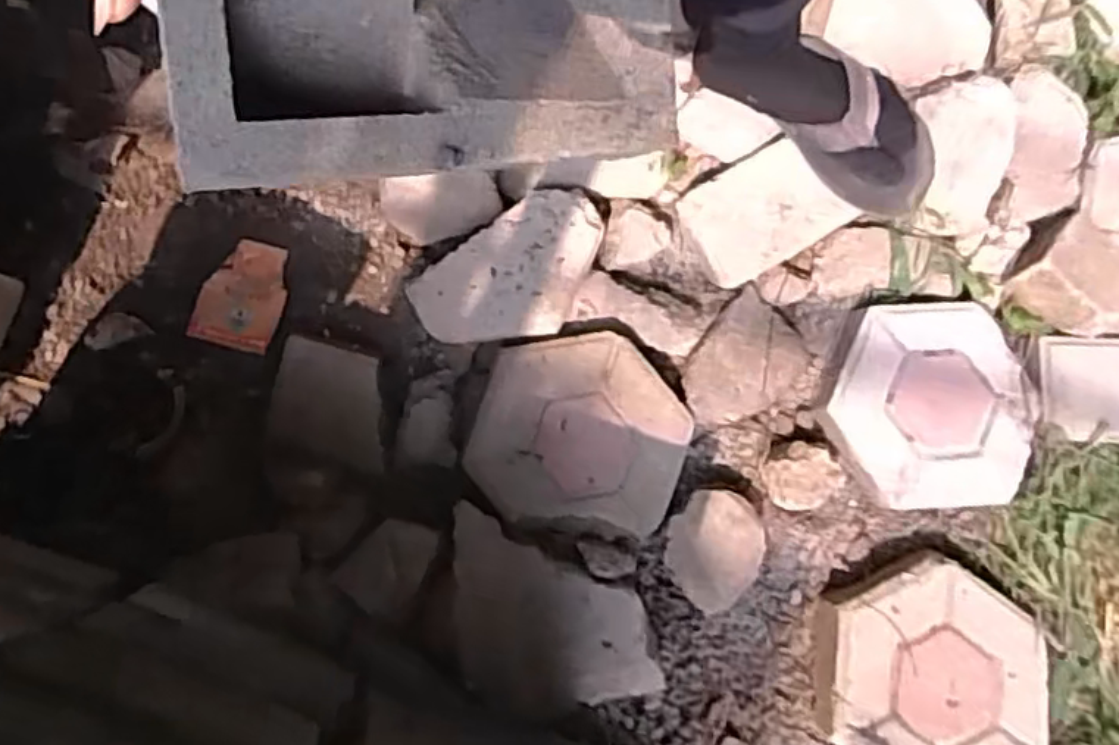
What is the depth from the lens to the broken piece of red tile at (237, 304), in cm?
89.9
